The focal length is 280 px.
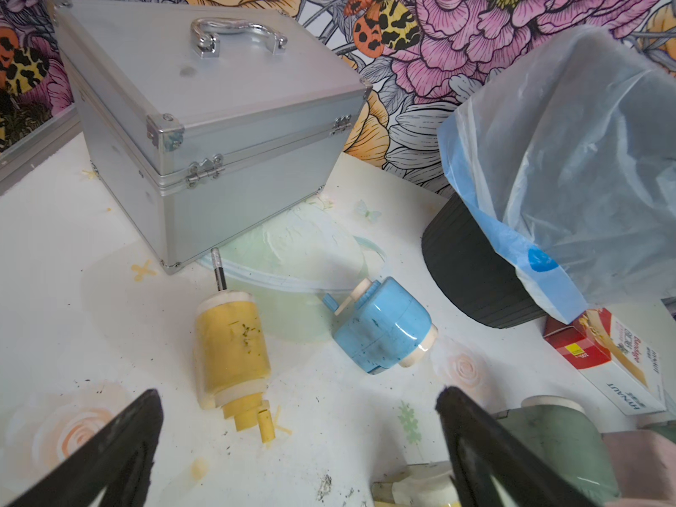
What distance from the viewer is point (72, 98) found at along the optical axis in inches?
15.07

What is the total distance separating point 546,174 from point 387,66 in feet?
0.907

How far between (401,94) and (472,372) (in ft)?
1.279

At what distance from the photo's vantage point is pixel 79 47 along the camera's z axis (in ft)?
0.591

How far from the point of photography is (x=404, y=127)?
503mm

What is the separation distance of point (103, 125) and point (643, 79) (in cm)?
41.5

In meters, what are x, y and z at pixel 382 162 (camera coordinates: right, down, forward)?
(0.081, -0.165, 0.554)

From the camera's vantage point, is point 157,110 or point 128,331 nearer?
point 157,110

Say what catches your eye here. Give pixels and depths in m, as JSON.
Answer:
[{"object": "yellow sharpener", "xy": [230, 346], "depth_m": 0.183}, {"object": "lined bin", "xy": [588, 153], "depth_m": 0.259}, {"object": "blue sharpener", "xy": [380, 327], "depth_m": 0.264}, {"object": "silver case", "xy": [206, 132], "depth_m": 0.184}]

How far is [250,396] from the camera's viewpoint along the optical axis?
18.1 cm

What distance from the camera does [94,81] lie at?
0.611ft

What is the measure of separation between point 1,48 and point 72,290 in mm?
281

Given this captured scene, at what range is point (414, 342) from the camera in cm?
26.1

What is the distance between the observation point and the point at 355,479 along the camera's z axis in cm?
25.4

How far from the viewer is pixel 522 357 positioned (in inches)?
16.89

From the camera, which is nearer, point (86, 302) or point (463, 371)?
point (86, 302)

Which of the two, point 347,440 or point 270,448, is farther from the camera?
point 347,440

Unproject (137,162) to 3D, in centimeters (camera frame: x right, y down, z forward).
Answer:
(-14.7, -6.3, 19.2)
